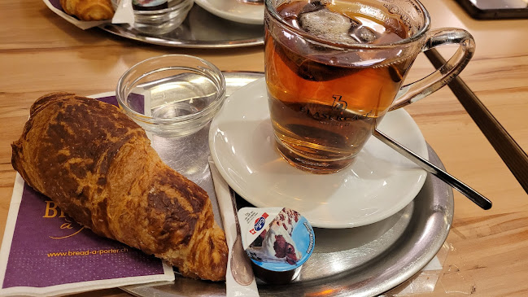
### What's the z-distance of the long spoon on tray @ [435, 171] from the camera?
about 38.3 cm

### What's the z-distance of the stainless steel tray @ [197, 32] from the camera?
about 55.1 cm

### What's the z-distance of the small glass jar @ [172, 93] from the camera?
about 46.5 cm

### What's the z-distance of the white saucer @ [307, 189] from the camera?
about 37.5 cm

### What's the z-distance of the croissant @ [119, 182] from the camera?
about 33.3 cm

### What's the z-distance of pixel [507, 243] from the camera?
about 37.8 cm

